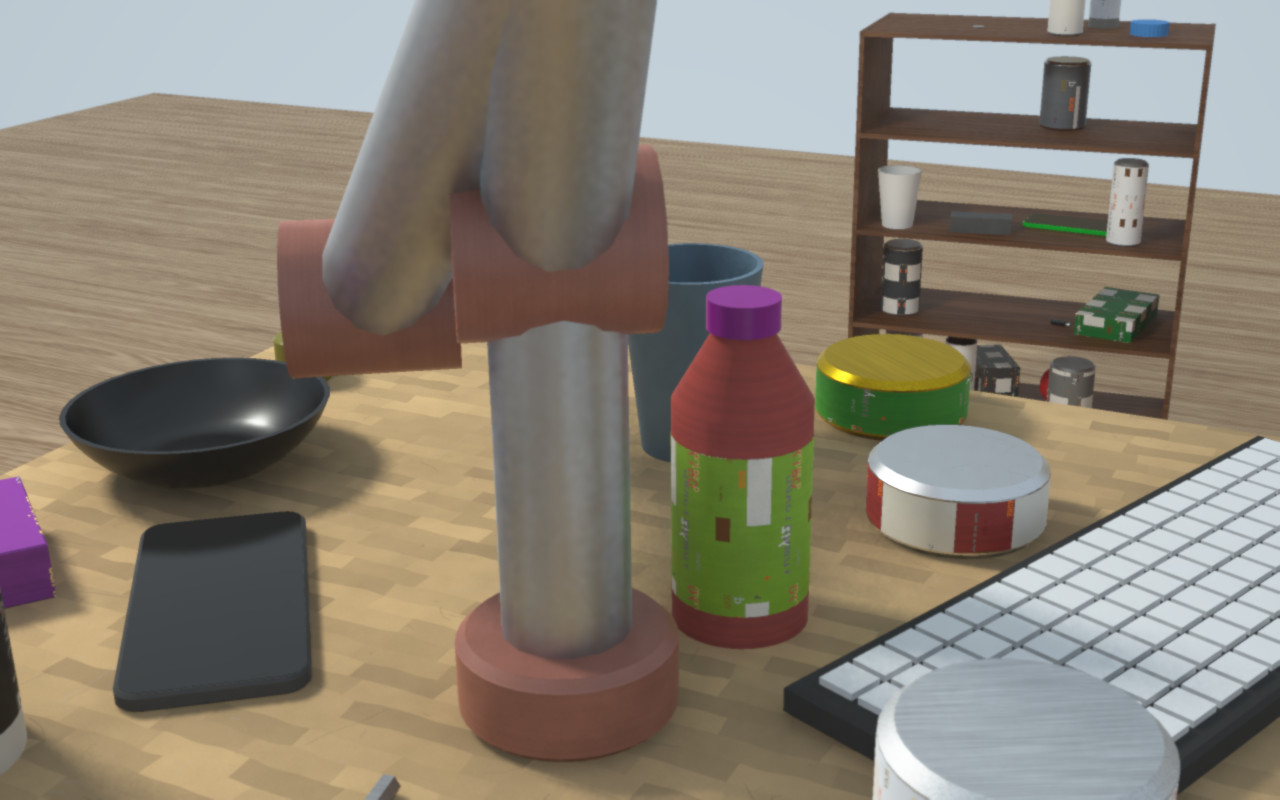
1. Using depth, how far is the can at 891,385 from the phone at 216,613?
I get 37 centimetres.
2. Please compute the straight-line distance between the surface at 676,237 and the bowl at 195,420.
Looks like 359 centimetres.
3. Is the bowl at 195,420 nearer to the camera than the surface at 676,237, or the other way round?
The closer one is the bowl at 195,420.
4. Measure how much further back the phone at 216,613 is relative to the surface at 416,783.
The phone at 216,613 is farther by 10 centimetres.
